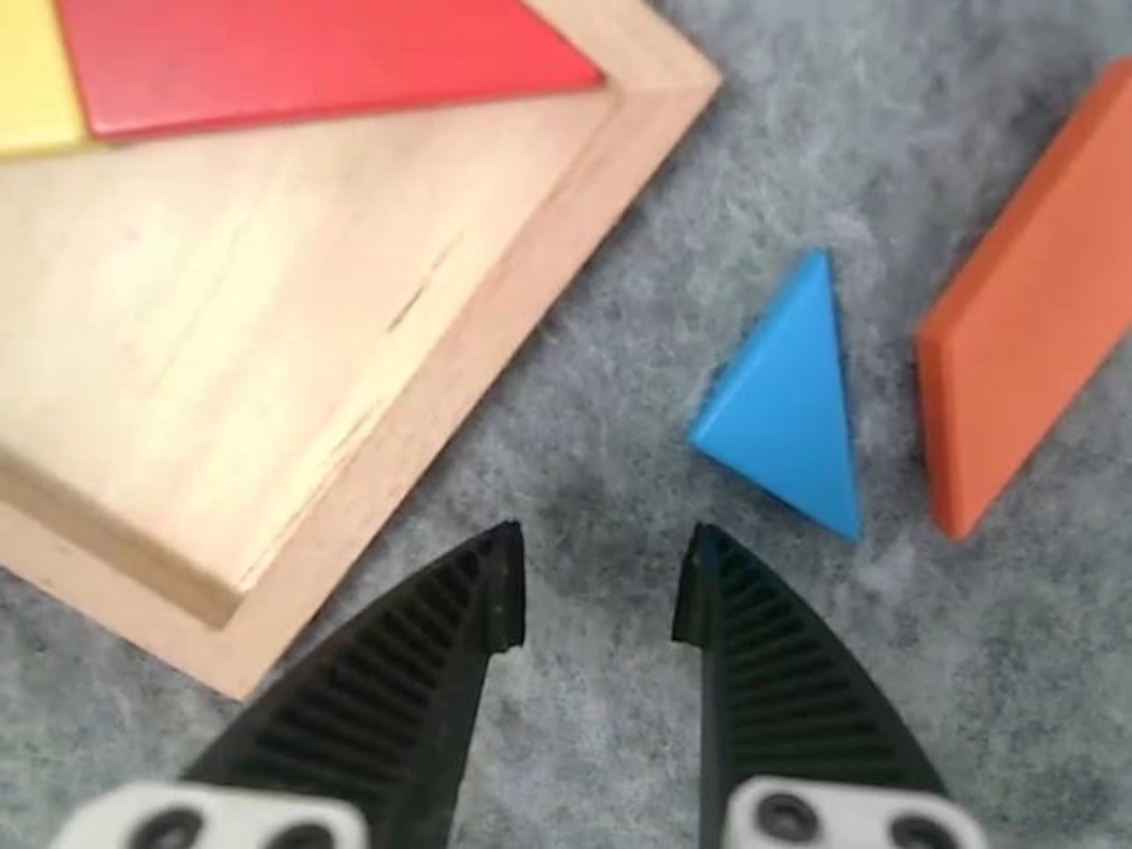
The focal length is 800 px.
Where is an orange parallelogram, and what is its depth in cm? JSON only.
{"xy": [1024, 338], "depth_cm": 12.1}
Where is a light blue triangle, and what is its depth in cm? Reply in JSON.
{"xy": [786, 416], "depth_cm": 12.3}
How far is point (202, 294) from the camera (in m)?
0.119
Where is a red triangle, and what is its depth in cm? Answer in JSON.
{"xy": [301, 53], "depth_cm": 10.5}
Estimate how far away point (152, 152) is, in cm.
11.3
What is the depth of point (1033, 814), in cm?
15.7
